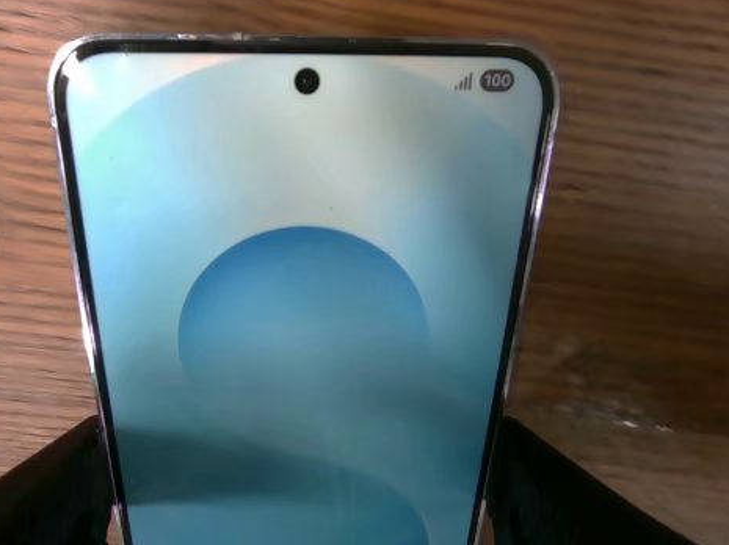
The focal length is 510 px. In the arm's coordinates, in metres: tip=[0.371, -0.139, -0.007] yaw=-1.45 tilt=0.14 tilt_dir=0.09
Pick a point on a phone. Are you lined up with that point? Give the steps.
Phone: at (304, 174)
Going straight down, the gripper lands at: (303, 444)
Offset right in the picture ~ 0.000 m
Offset up in the picture ~ 0.051 m
Picture right, in the arm's axes = (cos(yaw), sin(yaw)) = (cos(-1.45), sin(-1.45)) = (0.121, -0.993)
Picture up, in the arm's axes = (-sin(yaw), cos(yaw)) = (0.993, 0.121)
Move = offset right * picture right + offset up * picture up = 0.000 * (0.121, -0.993) + 0.051 * (0.993, 0.121) = (0.051, 0.006) m
New position = tip + move = (0.371, -0.139) + (0.051, 0.006) = (0.422, -0.133) m
Length of the move = sqrt(0.051**2 + 0.006**2) = 0.051 m
Lined up (within 0.02 m)? 0.051 >= 0.02, so no
